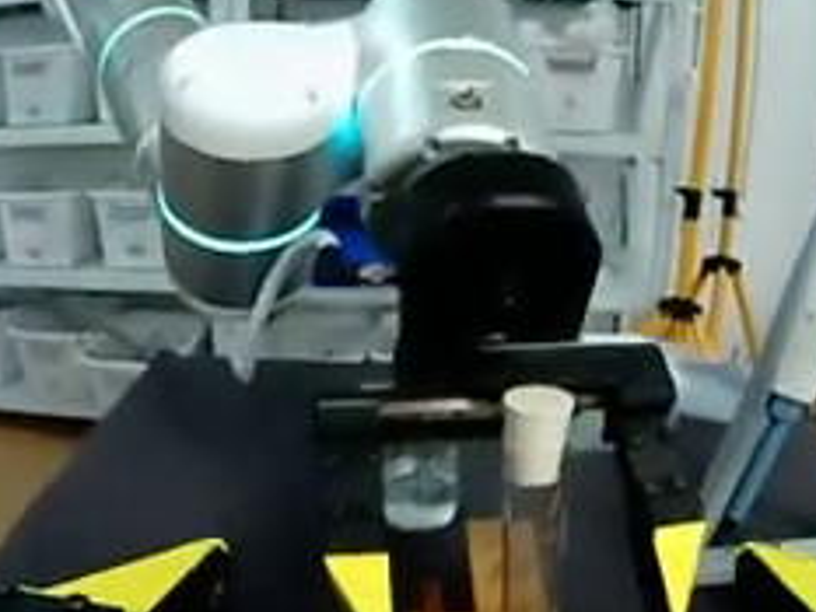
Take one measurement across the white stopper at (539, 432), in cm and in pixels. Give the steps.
Real span ≈ 3.0 cm
Edge pixels: (539, 386), (539, 484)
Span in pixels = 484 − 386 = 98 px
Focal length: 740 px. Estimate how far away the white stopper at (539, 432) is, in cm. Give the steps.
Distance from the camera = focal length × real span / span in pixels = 740 × 3.0 / 98 = 22.7 cm
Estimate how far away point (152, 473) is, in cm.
55.6
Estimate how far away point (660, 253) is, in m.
2.012
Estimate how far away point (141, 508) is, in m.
0.503
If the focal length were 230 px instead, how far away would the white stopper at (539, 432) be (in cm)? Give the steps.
Distance from the camera = focal length × real span / span in pixels = 230 × 3.0 / 98 = 7.0 cm
